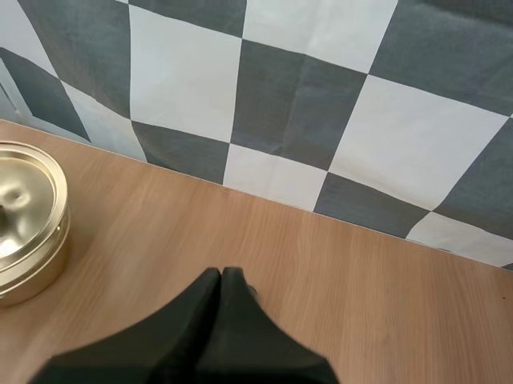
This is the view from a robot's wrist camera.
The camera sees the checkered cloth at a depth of 0.376m.
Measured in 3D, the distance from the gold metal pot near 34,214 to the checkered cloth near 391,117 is 0.436m.
